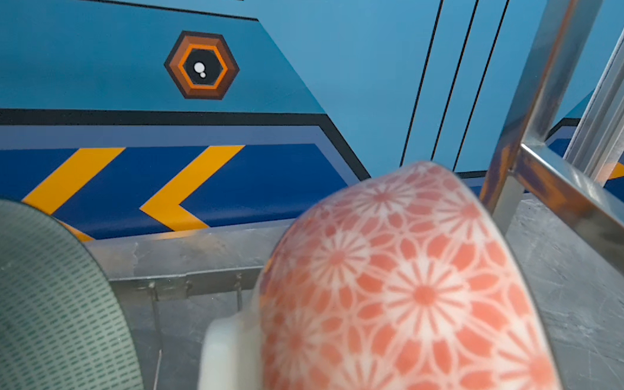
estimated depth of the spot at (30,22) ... 9.9 inches
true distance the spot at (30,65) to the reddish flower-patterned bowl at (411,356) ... 11.4 inches
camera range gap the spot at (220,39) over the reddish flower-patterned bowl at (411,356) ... 9.0 inches
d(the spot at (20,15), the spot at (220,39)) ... 4.2 inches
